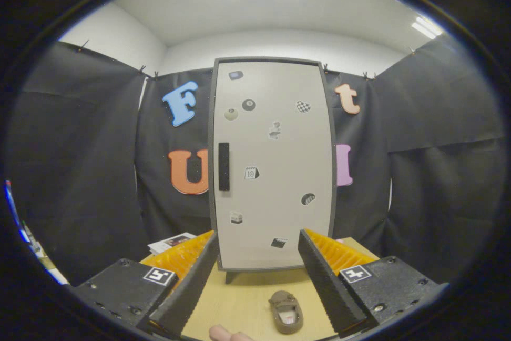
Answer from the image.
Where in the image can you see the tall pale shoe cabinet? (273, 163)
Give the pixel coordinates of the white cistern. This photo doesn't show any white cistern.
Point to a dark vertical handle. (223, 167)
